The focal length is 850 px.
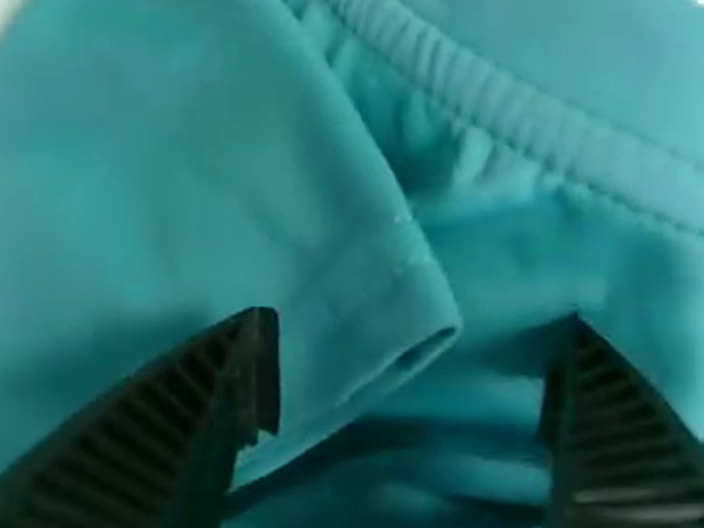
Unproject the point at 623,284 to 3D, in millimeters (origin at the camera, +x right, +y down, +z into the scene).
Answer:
(43, 3, 139)

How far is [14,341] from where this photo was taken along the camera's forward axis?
163 millimetres

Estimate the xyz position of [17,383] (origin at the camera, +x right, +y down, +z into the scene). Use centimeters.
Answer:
(-6.4, 2.3, 16.3)

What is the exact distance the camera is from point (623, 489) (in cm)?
9.7

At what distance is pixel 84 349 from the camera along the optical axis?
16.2 cm

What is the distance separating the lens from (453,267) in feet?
0.48

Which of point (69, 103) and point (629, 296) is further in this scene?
point (69, 103)

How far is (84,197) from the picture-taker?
0.542 ft

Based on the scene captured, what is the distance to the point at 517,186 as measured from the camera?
5.64 inches

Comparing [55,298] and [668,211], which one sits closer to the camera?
[668,211]

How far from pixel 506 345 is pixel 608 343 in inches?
0.78

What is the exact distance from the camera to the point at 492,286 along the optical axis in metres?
0.14

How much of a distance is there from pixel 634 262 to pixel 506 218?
0.071 ft

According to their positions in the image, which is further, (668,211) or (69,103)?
(69,103)

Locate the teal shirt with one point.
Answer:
[173, 122]

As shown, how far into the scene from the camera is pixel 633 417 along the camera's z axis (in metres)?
0.11

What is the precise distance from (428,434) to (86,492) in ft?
0.22

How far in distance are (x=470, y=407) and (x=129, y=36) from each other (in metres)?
0.10
